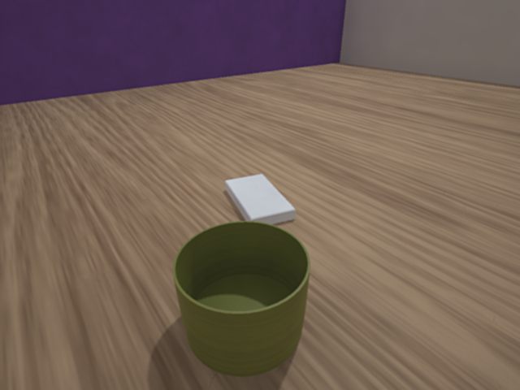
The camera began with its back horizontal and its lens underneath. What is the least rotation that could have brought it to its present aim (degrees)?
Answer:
~61°
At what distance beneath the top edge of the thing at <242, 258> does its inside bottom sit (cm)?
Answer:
~3.7 cm
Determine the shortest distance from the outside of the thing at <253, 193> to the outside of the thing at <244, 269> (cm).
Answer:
~5.2 cm
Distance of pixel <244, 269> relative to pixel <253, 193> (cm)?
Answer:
~9.1 cm
